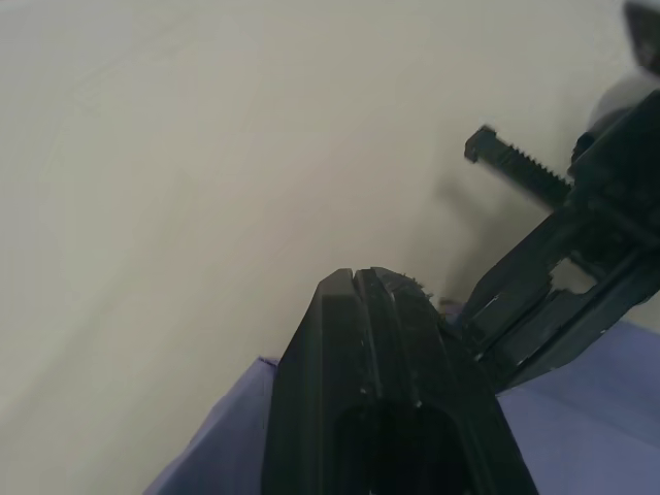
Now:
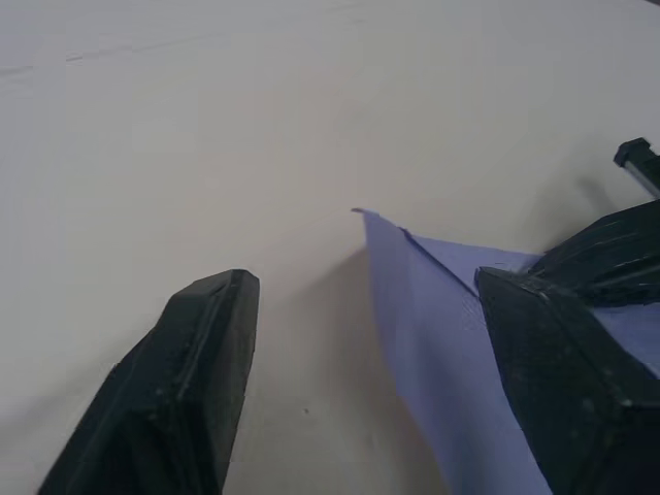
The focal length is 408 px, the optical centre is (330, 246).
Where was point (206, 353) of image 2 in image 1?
on the gripper
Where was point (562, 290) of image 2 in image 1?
on the gripper
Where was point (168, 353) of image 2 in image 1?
on the gripper
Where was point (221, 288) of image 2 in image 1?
on the gripper
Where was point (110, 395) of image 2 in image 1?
on the gripper
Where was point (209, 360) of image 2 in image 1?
on the gripper
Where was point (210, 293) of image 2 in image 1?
on the gripper
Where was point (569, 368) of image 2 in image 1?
on the gripper
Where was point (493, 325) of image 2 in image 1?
on the gripper
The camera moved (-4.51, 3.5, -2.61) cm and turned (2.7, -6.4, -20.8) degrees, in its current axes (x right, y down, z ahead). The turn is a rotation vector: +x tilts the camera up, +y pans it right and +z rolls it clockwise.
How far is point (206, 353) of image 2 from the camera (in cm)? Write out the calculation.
In image 1: it moves with the camera, so can't triangulate
Depth by eye ≈ 6.1 cm
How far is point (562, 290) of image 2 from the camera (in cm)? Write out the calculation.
In image 1: it moves with the camera, so can't triangulate
Depth by eye ≈ 7.5 cm
